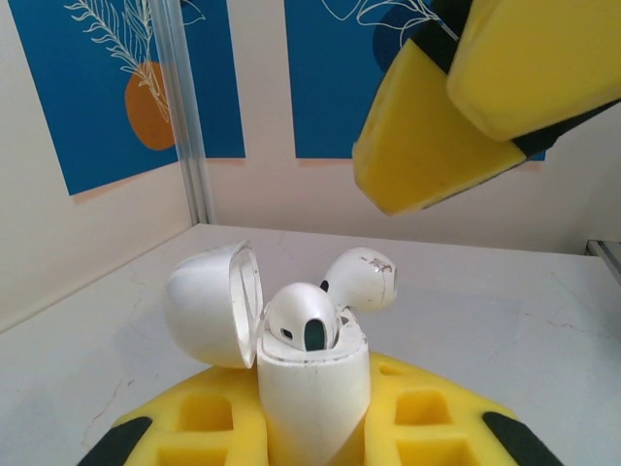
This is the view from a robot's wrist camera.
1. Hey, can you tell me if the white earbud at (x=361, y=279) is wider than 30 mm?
no
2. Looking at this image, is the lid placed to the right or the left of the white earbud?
left
